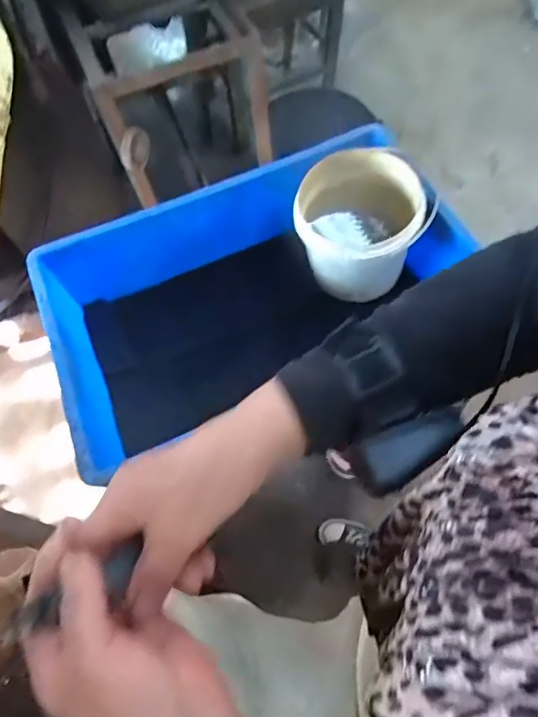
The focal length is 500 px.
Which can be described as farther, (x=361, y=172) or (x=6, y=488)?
(x=6, y=488)

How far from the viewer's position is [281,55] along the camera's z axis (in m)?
1.95

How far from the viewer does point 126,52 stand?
165.2 centimetres

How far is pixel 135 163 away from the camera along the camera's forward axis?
1.17 m

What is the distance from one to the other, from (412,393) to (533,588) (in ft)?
0.42

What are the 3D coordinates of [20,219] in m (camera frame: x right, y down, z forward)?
(-0.613, -0.342, 1.238)

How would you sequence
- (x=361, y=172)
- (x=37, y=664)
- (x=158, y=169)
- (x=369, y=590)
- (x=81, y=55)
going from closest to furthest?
(x=37, y=664) < (x=369, y=590) < (x=361, y=172) < (x=81, y=55) < (x=158, y=169)

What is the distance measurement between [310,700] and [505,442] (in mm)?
414

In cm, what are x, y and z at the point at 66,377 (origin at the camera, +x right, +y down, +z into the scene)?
(-22.8, 2.1, 56.5)

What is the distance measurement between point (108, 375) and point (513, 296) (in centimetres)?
55.9

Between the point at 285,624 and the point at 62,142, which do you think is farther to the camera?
the point at 62,142

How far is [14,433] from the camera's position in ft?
4.62

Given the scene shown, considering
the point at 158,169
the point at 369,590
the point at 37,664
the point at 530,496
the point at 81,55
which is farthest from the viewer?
the point at 158,169

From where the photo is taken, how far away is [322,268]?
688 mm

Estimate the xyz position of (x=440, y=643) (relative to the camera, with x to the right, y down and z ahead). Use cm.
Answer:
(6.5, 10.8, 19.0)

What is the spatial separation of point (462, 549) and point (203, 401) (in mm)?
544

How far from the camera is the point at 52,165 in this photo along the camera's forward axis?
116.5 centimetres

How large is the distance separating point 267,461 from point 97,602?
11.3cm

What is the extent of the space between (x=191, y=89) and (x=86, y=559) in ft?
5.42

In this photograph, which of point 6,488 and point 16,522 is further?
point 6,488

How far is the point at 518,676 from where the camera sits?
169 mm

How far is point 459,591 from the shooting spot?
0.20 metres

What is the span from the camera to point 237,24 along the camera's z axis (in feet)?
3.67
